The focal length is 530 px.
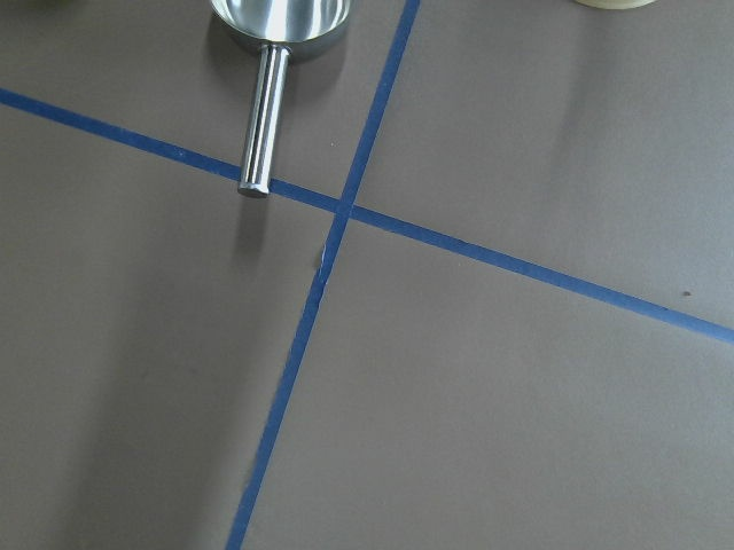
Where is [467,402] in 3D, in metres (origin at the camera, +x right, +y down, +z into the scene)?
(0.069, 0.091, 0.372)

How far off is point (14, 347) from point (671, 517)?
471mm

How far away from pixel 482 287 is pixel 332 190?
12.6 cm

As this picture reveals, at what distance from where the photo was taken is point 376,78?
1.239ft

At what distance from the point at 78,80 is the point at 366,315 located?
0.834 feet

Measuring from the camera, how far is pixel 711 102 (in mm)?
398

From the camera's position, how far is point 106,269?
35.7cm

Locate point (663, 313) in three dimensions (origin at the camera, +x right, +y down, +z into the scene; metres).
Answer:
(0.215, 0.029, 0.387)

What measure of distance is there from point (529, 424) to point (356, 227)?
0.608ft

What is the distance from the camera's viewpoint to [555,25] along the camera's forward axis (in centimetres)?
39.1

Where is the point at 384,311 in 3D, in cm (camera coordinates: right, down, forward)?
(1.1, 2.6, 37.1)

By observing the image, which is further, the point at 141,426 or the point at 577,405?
the point at 577,405

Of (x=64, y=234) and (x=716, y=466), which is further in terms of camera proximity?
(x=716, y=466)

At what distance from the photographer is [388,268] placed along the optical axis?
372mm

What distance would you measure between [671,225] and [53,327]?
44.1cm

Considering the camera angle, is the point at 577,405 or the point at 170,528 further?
the point at 577,405

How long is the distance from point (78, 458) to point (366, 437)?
0.627ft

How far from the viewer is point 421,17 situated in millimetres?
383

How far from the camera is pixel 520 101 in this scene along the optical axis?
1.265 ft

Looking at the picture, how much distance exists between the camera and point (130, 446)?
0.353m

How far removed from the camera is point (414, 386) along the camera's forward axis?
14.56 inches
